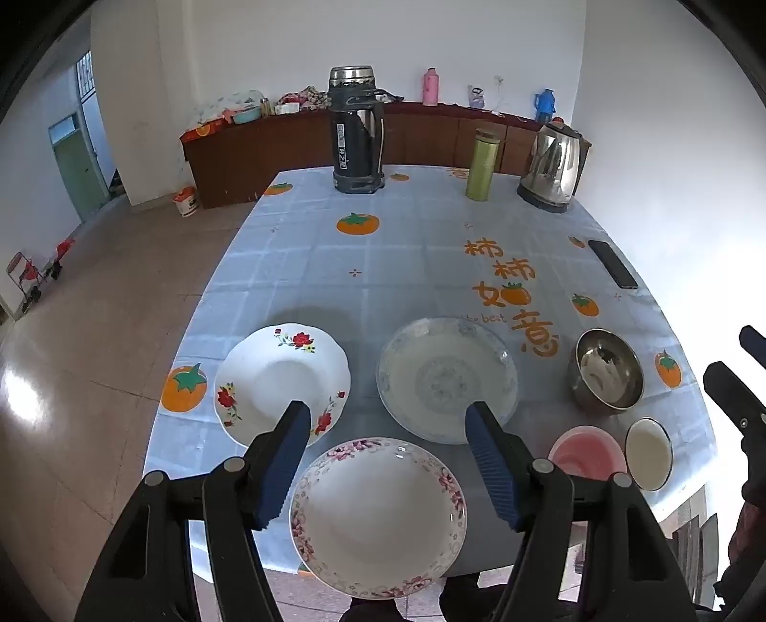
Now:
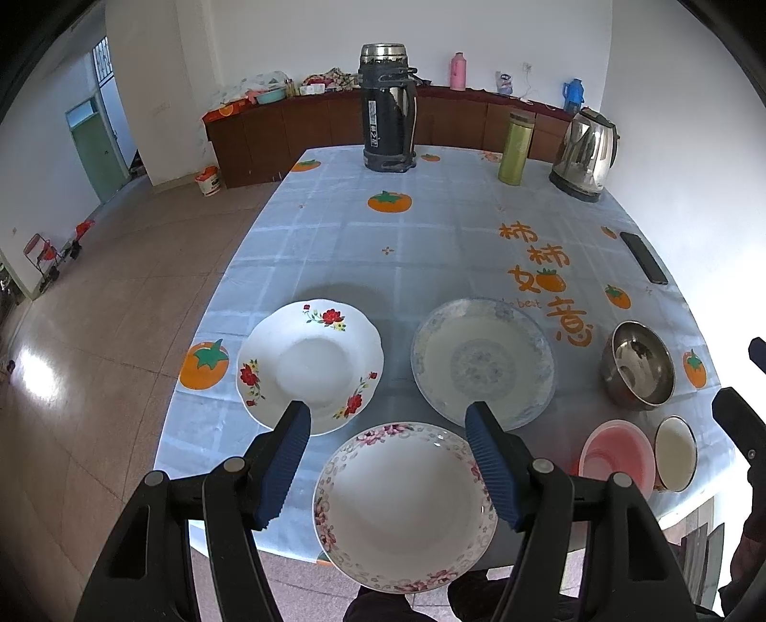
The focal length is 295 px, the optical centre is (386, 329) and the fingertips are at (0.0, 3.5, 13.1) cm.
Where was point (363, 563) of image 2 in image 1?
[341, 572]
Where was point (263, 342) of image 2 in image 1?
[238, 365]
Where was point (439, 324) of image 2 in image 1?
[404, 343]
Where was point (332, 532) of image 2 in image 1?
[309, 543]
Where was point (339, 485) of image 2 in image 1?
[313, 499]
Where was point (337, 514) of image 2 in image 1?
[313, 526]
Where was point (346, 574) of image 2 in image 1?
[326, 583]
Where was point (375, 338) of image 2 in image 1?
[343, 359]
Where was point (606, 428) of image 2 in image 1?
[572, 435]
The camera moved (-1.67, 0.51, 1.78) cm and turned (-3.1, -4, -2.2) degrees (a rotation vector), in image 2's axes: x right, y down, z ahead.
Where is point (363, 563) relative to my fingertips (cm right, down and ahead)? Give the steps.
Same point in image 1: (341, 572)
Lens distortion: too large to triangulate
Depth ≈ 21.3 cm
Right of the camera ≈ -2.1 cm
Down from the camera ≈ 22.2 cm
Offset = (right, down, depth) - fingertips = (-2.1, 22.2, 21.3) - (0.0, 3.5, 13.1) = (-2.1, 18.7, 8.2) cm
Between the fingers? no
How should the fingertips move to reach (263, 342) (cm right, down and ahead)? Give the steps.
Same point in image 1: (238, 365)
Lens distortion: small
Corrected for the turn = (238, 365) rotated by (3.1, 4, 2.2) degrees = (263, 343)
Parallax in y = 343 - 342 = 1 px, too small to triangulate
Depth ≈ 34.9 cm
Right of the camera ≈ -15.5 cm
Down from the camera ≈ 1.6 cm
Offset = (right, down, depth) - fingertips = (-15.5, 1.6, 34.9) - (0.0, 3.5, 13.1) = (-15.5, -1.9, 21.8) cm
Between the fingers? no
